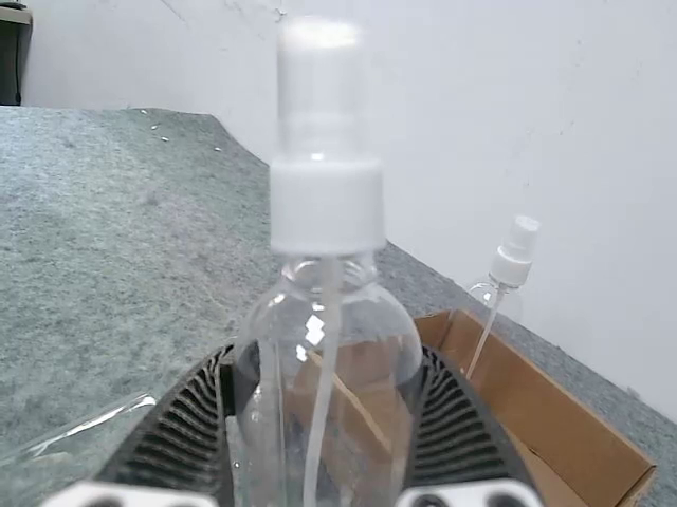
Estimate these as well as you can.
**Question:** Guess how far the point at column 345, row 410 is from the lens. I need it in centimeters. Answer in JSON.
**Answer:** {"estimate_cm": 9.7}

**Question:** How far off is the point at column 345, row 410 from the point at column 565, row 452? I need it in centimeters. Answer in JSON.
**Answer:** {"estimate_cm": 31.8}

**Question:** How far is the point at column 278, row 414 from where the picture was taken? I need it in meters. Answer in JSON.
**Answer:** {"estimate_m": 0.099}

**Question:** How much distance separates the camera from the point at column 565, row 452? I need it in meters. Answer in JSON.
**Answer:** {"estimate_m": 0.349}

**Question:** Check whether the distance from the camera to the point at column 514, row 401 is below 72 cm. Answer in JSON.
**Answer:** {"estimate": true}

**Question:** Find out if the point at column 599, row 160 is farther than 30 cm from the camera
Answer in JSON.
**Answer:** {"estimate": true}

